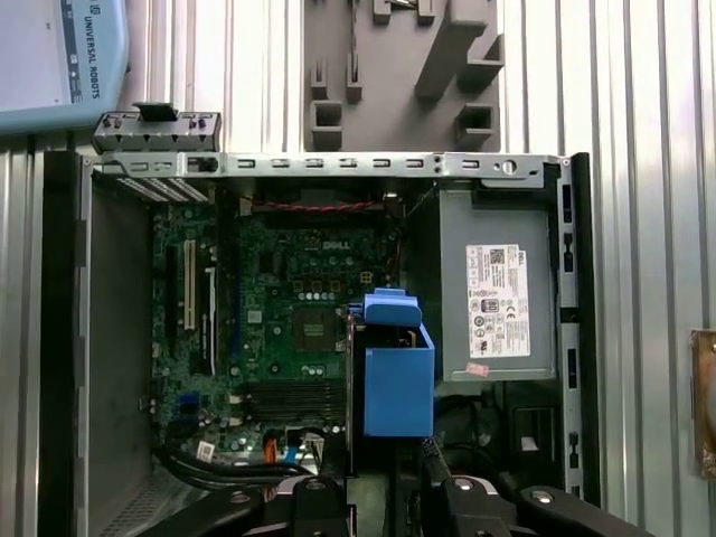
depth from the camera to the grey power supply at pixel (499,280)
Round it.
approximately 31 cm
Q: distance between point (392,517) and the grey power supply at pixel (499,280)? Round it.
approximately 21 cm
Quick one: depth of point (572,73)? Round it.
approximately 48 cm
